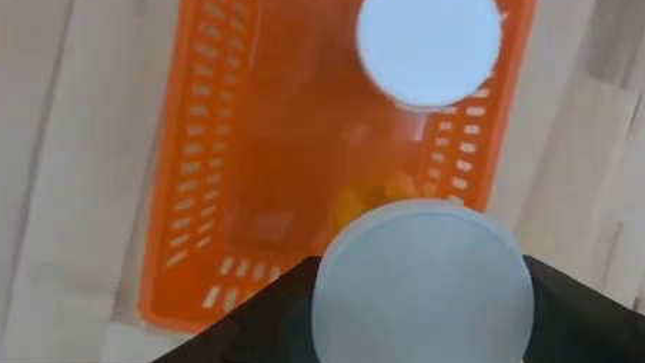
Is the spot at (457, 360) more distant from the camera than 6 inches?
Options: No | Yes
No
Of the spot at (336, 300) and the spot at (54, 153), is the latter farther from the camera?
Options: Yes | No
Yes
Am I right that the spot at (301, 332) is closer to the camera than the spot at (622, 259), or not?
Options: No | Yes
Yes
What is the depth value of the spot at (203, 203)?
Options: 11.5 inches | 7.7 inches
7.7 inches
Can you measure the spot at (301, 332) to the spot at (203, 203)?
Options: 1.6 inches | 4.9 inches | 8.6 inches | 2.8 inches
4.9 inches
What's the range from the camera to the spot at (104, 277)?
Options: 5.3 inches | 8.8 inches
8.8 inches
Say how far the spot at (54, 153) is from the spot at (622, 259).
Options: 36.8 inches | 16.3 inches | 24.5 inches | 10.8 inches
10.8 inches
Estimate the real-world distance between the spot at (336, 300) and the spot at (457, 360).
1.1 inches
